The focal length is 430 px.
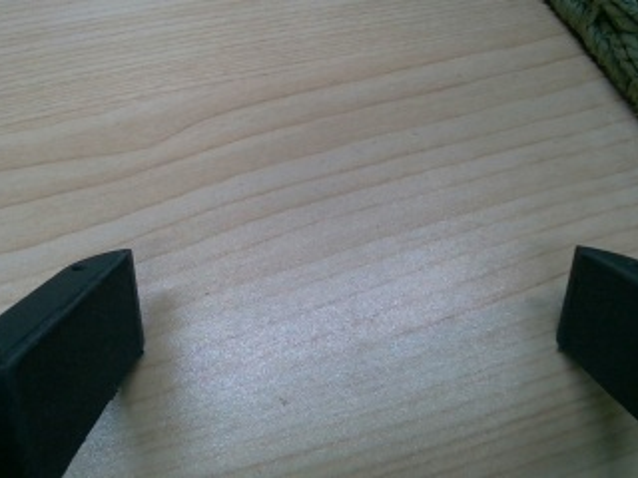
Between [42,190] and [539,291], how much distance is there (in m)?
0.163

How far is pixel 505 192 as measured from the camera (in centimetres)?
14.8

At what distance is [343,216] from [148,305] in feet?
0.219

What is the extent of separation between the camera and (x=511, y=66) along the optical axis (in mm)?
170

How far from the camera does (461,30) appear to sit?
0.582ft

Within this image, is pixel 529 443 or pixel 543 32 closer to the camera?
pixel 529 443

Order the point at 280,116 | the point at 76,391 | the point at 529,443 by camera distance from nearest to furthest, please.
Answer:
the point at 76,391 → the point at 529,443 → the point at 280,116

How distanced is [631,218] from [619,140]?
3.1 centimetres

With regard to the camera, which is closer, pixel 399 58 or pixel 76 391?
pixel 76 391

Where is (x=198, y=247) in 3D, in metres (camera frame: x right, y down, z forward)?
(-0.038, 0.003, 0.135)

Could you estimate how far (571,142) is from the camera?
157mm

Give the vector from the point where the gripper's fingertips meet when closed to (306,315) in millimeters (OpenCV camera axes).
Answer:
(-9, 15, 15)

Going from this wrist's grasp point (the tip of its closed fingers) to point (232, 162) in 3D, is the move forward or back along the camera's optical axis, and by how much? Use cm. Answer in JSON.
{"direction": "forward", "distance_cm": 3.4}

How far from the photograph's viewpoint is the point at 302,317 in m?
0.128

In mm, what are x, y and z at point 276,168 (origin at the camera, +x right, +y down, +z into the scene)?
(-15, -24, 147)

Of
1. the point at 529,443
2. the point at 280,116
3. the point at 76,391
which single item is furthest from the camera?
the point at 280,116

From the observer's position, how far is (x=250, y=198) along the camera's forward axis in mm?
143

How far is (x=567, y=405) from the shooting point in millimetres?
123

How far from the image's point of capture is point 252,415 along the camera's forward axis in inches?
4.61

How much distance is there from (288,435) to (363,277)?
0.050 meters

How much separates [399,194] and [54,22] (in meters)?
0.155

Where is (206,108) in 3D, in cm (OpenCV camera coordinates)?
(-4.1, -4.8, 15.6)

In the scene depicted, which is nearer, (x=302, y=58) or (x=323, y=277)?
(x=323, y=277)

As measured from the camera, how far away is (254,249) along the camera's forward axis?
13.6 cm

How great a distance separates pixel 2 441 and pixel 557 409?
0.423ft

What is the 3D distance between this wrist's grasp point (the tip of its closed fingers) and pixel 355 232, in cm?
2.8

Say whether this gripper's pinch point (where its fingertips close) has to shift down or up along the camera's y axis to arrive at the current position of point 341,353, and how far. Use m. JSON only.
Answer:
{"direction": "down", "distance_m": 0.025}
